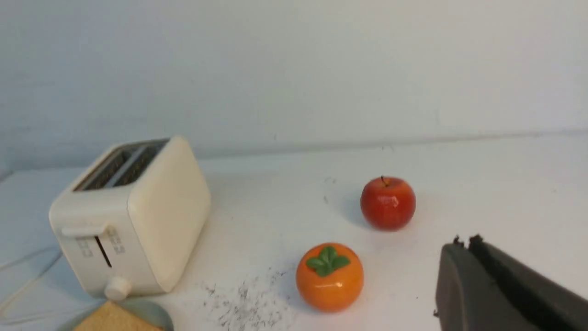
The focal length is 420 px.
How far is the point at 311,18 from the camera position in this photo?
767 millimetres

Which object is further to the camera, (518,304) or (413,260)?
(413,260)

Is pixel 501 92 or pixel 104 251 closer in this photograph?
pixel 104 251

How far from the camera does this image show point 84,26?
0.877 meters

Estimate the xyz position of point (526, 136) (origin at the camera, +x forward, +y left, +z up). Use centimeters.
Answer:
(78.9, -42.1, 6.9)

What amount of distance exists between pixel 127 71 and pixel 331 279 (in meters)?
0.695

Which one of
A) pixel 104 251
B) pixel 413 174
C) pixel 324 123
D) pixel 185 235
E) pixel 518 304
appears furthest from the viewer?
pixel 324 123

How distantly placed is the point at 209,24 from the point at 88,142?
0.483 metres

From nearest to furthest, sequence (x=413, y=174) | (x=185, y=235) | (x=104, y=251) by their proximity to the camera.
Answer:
(x=104, y=251) < (x=185, y=235) < (x=413, y=174)

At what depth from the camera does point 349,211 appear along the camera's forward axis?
27.12 inches

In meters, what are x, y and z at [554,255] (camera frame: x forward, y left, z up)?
(0.517, -0.310, -0.102)

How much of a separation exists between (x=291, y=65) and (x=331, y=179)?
24.2cm

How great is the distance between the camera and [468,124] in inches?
31.97

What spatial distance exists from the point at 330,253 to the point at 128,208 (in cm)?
25.1

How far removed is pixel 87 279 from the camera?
562 millimetres

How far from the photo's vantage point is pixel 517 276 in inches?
3.60

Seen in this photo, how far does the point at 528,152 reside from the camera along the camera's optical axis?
0.739m

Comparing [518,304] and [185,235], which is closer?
[518,304]

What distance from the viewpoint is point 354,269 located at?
1.605 feet

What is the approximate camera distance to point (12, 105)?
3.407ft

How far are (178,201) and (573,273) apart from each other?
0.522 meters

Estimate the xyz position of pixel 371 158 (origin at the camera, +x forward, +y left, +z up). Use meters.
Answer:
(0.836, -0.138, 0.029)

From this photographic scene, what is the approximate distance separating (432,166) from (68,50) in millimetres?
808
